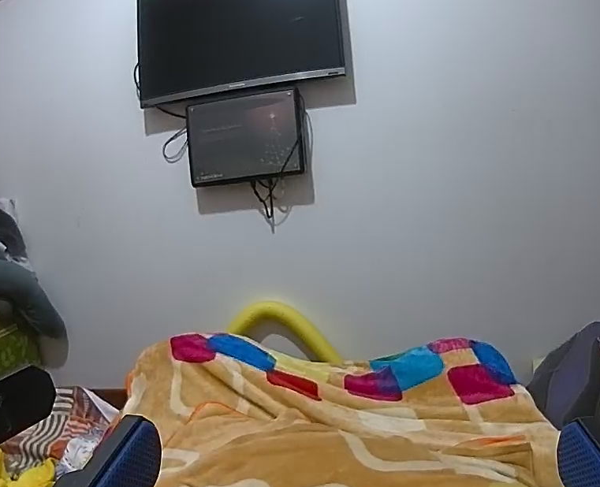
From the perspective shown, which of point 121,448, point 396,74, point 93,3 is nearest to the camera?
point 121,448

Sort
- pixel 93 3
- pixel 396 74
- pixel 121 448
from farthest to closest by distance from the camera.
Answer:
pixel 93 3 > pixel 396 74 > pixel 121 448

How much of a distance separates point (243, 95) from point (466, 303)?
1.047 meters

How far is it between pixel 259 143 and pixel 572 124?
1.089m

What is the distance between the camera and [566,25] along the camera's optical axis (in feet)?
4.743

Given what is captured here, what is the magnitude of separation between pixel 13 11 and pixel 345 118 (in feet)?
5.257

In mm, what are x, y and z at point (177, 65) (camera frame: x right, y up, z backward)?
(-436, 621, -1587)

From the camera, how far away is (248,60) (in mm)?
1552

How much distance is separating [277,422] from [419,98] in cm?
123.1

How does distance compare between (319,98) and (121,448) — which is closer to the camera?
(121,448)

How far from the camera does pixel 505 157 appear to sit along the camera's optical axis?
5.065ft

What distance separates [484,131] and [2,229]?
1886 mm

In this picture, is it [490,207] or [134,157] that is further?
[134,157]

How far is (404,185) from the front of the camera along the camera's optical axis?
1.608 metres

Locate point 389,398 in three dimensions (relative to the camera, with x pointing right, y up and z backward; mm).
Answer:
(175, -306, -920)

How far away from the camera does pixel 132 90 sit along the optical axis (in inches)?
67.01

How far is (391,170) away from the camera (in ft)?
5.279

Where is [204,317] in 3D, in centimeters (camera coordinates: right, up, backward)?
(-35.6, -27.0, -176.9)

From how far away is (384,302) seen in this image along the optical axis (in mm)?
1668

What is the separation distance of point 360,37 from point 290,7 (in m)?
0.261

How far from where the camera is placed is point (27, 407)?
0.443 ft

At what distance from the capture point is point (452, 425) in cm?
76.1

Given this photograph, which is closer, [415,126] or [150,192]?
[415,126]
